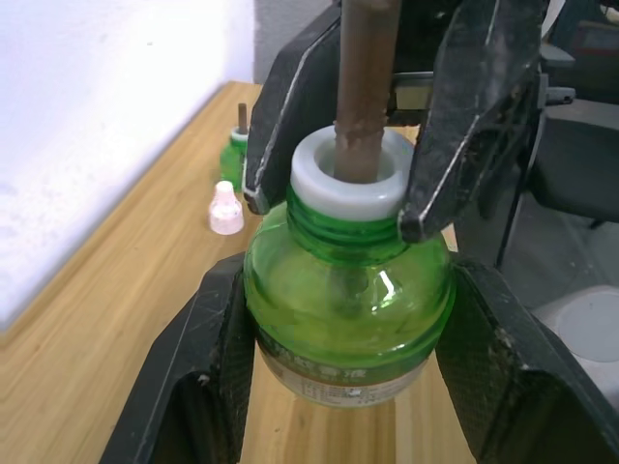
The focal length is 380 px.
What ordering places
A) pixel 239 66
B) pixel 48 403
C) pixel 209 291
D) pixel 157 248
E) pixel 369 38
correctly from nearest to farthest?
pixel 369 38 < pixel 209 291 < pixel 48 403 < pixel 157 248 < pixel 239 66

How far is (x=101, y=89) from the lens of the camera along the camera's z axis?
0.938 ft

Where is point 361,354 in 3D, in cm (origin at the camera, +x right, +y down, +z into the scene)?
(0.9, 2.1, 6.5)

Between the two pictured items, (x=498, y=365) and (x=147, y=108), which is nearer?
(x=498, y=365)

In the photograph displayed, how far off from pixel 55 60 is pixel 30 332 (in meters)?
0.171

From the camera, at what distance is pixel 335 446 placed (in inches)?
7.61

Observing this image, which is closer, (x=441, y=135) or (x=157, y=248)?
(x=441, y=135)

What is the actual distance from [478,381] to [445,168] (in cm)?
3.7

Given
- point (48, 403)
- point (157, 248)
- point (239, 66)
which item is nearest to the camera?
point (48, 403)

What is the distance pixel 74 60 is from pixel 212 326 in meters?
0.274

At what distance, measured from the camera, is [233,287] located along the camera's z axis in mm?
72

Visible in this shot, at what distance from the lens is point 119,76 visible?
12.03 inches

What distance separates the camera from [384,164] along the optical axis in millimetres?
63

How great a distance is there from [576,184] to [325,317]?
40.29 inches

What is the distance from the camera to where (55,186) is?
0.257m

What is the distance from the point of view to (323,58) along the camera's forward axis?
8.0 centimetres

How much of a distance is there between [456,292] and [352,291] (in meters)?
0.024

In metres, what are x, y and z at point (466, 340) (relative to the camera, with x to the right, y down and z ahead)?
(0.030, 0.020, 0.070)

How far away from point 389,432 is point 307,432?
0.044 metres

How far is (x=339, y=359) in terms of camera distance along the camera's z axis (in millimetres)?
66

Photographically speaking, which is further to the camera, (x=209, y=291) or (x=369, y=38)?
(x=209, y=291)

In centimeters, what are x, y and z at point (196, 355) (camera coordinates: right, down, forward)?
(-1.7, 1.9, 6.0)

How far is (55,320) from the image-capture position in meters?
0.236
